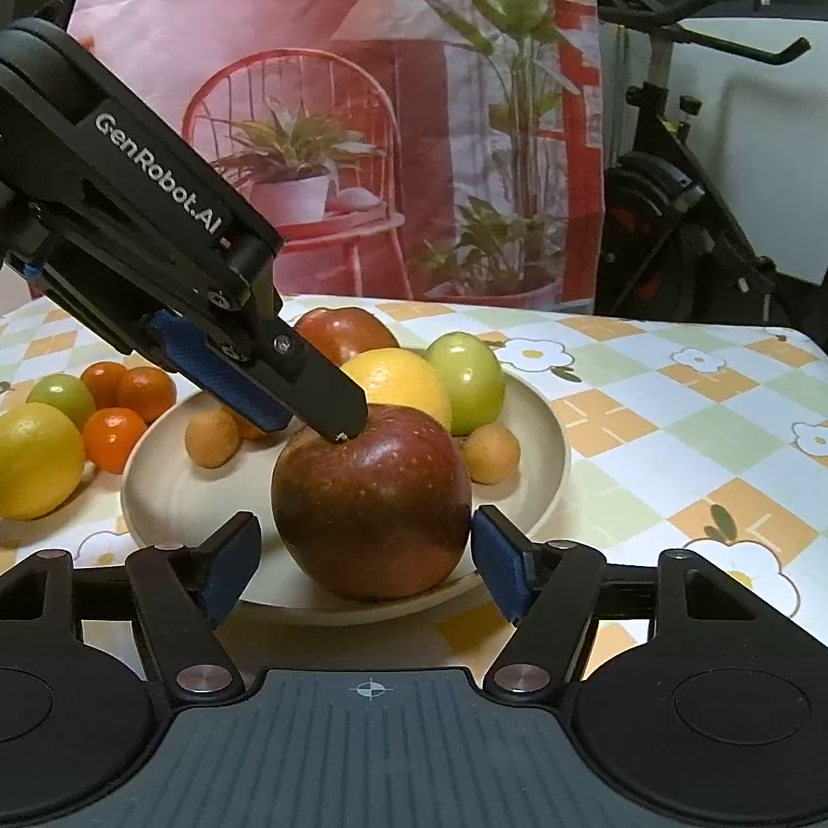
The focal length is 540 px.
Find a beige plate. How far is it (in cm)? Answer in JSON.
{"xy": [170, 500], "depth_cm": 23.7}
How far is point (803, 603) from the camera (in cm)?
14.2
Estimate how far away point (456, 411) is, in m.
0.244
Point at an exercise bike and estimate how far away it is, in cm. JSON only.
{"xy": [679, 259], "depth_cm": 104.9}
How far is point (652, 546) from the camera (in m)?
0.189
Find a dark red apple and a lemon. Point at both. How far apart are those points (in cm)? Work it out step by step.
Dark red apple: at (371, 513), depth ~ 12.8 cm
Lemon: at (29, 455), depth ~ 22.0 cm
Difference across the image ~ 16.2 cm
Depth difference = 22.0 - 12.8 = 9.2 cm
Total distance = sqrt(difference across the image**2 + depth difference**2) = sqrt(16.2**2 + 9.2**2) = 18.6 cm
